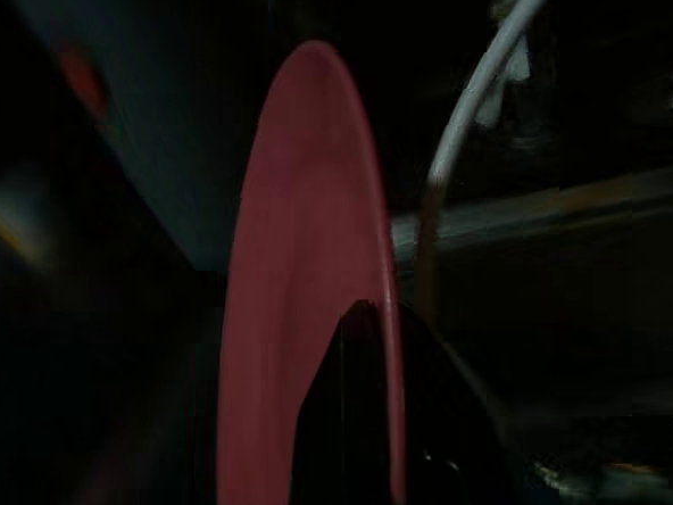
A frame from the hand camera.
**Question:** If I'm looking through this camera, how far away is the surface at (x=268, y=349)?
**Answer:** about 20.4 cm

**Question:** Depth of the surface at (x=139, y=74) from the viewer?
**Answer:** about 28.3 cm

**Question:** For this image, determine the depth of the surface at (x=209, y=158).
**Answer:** about 32.0 cm

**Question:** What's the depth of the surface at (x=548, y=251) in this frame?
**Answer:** about 34.7 cm

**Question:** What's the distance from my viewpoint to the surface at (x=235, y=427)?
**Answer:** about 20.5 cm

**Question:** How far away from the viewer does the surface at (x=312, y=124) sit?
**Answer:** about 14.6 cm

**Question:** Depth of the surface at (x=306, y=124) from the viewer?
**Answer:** about 15.0 cm

